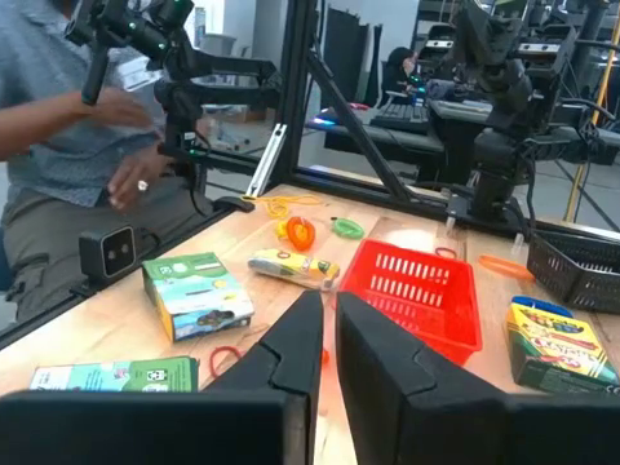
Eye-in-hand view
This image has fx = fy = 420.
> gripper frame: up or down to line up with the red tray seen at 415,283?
Shift down.
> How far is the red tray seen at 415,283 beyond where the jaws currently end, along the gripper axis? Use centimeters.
30.4 centimeters along the approach axis.
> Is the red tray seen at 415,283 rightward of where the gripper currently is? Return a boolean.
true
